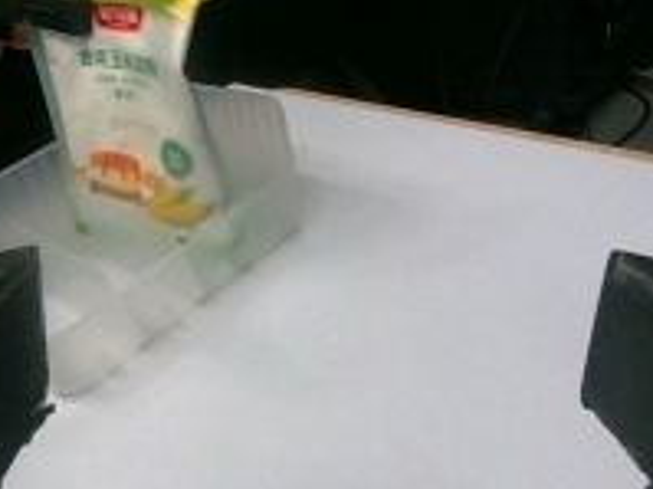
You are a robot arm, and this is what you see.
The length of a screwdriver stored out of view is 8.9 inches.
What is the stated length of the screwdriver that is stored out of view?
The stated length of the screwdriver is 8.9 inches.
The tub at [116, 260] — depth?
It's roughly 50.4 cm from the lens.
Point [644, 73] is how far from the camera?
It's 207.5 cm away.
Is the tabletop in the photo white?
Yes, the tabletop is white.
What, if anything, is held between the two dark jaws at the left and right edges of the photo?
Nothing
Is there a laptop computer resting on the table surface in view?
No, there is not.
